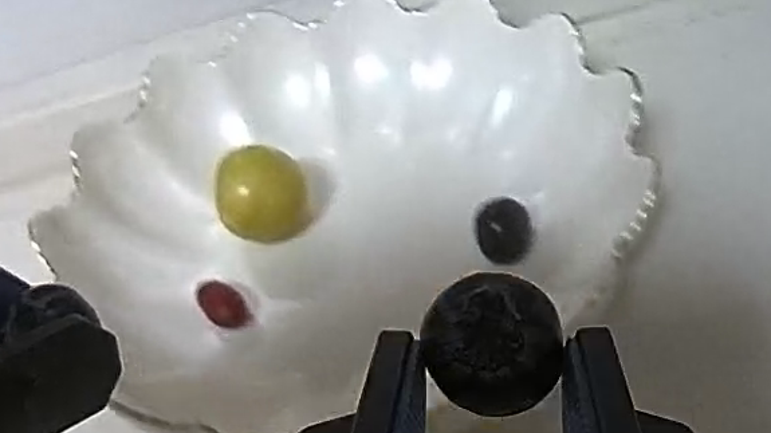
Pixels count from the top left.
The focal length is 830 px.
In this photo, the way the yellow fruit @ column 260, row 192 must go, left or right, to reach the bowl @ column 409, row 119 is right.
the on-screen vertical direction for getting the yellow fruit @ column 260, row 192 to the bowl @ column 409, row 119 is up
